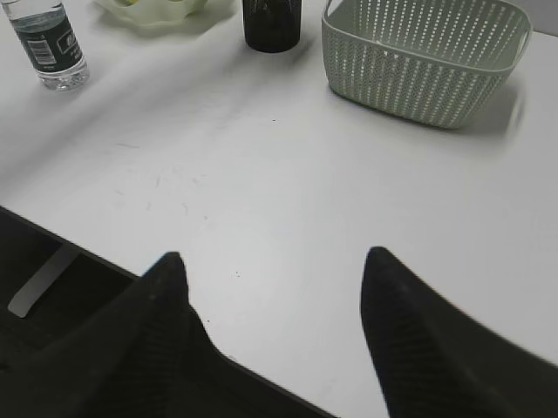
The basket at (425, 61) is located 14.1 inches from the end effector's fingertips.
